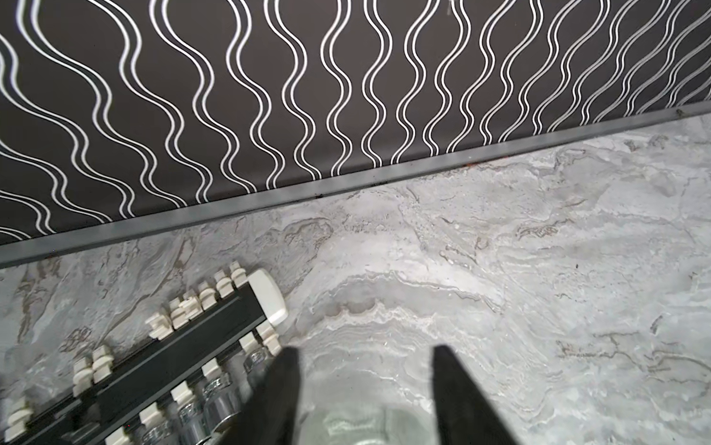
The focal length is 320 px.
Need depth of the spot at column 437, row 190 from the camera. [m] Reply in plain English.
Estimated at 0.386 m.
i need the depth for the spot at column 103, row 89
[m] Reply in plain English.
0.266 m from the camera.
What's the z-distance of the spot at column 97, row 399 from the camera? [m] Reply in plain English.
Roughly 0.276 m from the viewpoint.
which is deeper the spot at column 286, row 398 or the spot at column 194, row 351
Reply in plain English.
That would be the spot at column 194, row 351.
What's the z-distance of the spot at column 682, row 323 from the camera? [m] Reply in plain English.
Estimated at 0.316 m.
Estimate how far from the lens the spot at column 254, row 306 is. [m] Reply in plain English.
Estimated at 0.307 m.
How far is it from the spot at column 682, row 323 over to the spot at column 254, row 306? [m] Reply in plain English.
~0.414 m
